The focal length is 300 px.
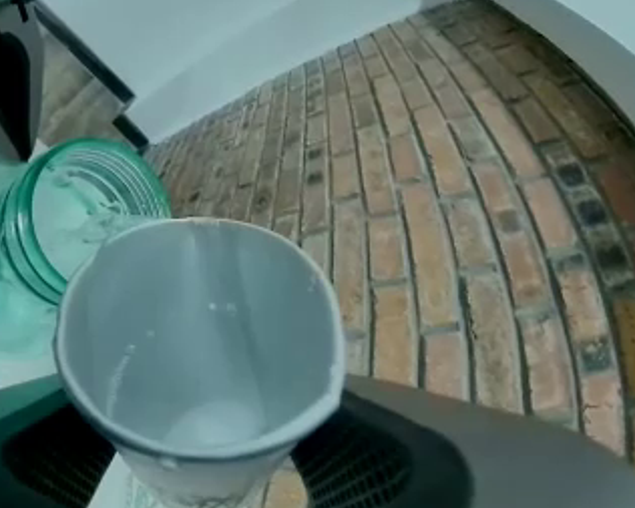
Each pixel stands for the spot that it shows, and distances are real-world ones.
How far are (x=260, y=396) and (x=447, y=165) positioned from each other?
1.673 ft

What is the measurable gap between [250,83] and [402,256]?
0.893 meters

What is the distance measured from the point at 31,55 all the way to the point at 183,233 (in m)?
0.178

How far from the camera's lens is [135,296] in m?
0.074

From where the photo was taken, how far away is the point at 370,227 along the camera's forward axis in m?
0.502

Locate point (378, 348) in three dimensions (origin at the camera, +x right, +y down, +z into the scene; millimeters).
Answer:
(80, 118, 401)

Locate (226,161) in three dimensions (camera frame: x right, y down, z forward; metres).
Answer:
(-0.246, -0.260, 0.801)

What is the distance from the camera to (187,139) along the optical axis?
1.030 meters

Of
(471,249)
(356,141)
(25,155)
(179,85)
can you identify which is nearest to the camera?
(25,155)

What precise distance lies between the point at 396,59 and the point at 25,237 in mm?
877

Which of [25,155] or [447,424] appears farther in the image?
[25,155]

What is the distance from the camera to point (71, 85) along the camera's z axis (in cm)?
90.3

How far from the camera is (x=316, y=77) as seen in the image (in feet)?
2.762

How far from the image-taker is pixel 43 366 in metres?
0.205

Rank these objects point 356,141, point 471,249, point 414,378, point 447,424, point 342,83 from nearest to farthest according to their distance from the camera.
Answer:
point 447,424 < point 414,378 < point 471,249 < point 356,141 < point 342,83

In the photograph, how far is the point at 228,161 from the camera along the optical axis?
0.794 meters

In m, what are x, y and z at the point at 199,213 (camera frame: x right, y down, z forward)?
(-0.287, -0.098, 0.712)

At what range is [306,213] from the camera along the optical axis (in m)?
0.570

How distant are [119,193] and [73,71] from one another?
1.510 meters

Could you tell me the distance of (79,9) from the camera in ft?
2.367

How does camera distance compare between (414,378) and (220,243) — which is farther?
(414,378)

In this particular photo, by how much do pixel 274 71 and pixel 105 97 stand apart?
2.830ft

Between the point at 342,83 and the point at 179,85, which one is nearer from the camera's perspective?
the point at 342,83
